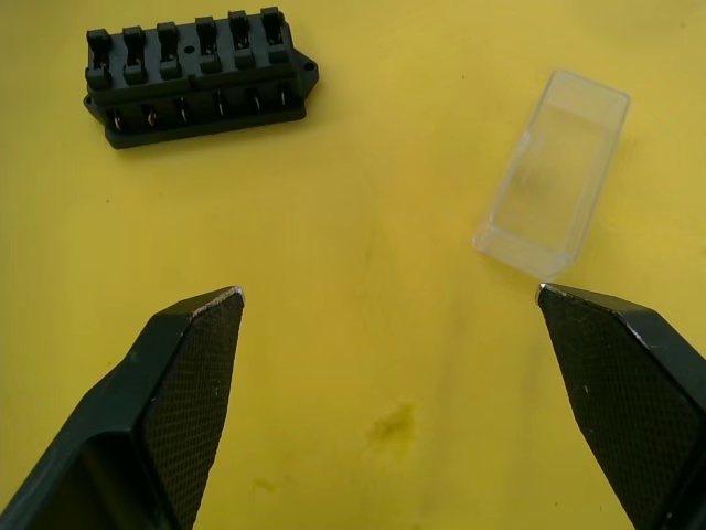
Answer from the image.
Answer this for the image: the point at (450, 219) closer to the camera than the point at (210, 464)?
No
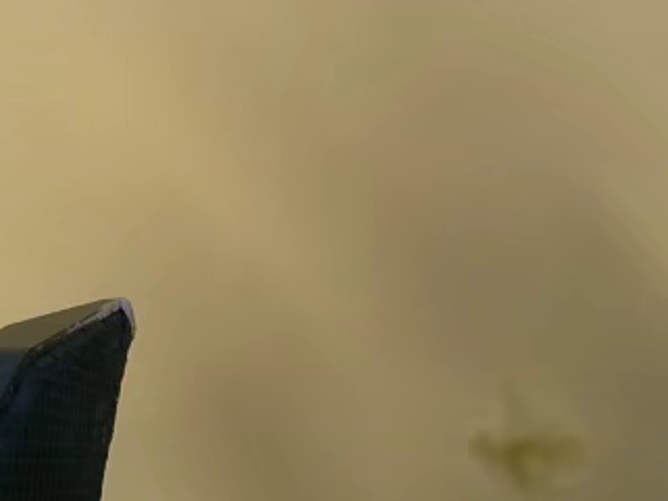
Answer this for the image: the point at (523, 398) closer to the camera than the point at (107, 333)?
No
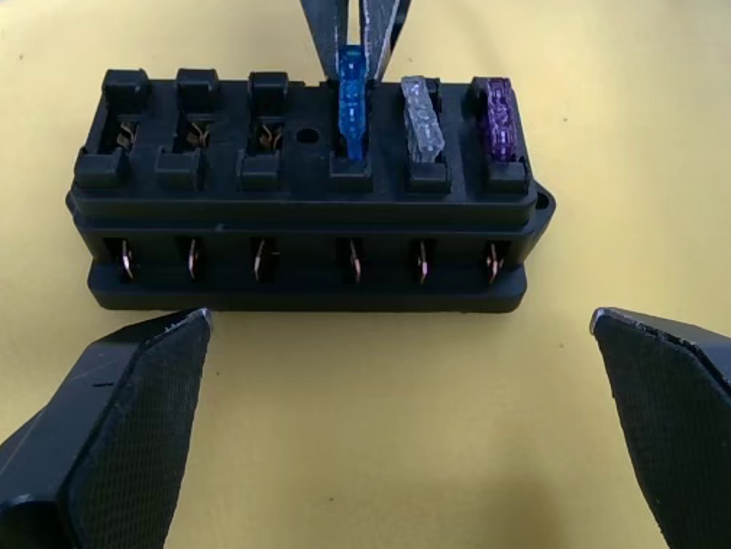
Answer this for the image: the point at (585, 90) closer to the camera than the point at (310, 346)?
No
